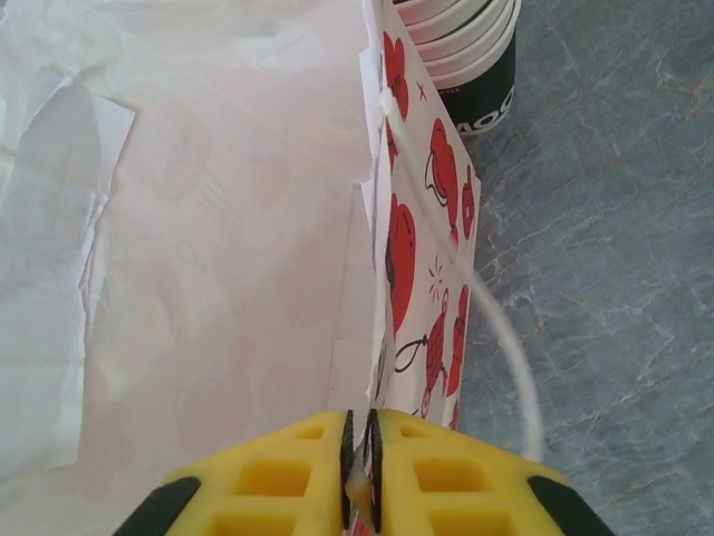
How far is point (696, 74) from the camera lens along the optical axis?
290mm

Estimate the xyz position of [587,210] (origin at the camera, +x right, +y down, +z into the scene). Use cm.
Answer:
(15.9, -3.8, 30.6)

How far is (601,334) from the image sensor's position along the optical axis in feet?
0.96

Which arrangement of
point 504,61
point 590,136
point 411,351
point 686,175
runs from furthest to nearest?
point 590,136 > point 686,175 > point 504,61 > point 411,351

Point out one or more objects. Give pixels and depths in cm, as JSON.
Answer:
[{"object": "thin white handle", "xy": [502, 335], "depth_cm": 31.7}]

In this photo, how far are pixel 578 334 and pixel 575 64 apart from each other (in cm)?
19.9

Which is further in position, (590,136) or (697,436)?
(590,136)

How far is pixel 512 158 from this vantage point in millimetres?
332

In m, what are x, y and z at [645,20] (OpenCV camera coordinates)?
(0.202, -0.173, 0.307)

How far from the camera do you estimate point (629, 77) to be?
0.31m

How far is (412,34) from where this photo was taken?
0.21 meters

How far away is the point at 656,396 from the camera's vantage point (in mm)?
274

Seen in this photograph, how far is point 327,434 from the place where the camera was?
77 millimetres

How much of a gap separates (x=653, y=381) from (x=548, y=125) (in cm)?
19.1

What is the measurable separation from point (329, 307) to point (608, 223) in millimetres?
204

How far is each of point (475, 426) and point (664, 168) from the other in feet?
0.72

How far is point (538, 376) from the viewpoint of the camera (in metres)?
0.30
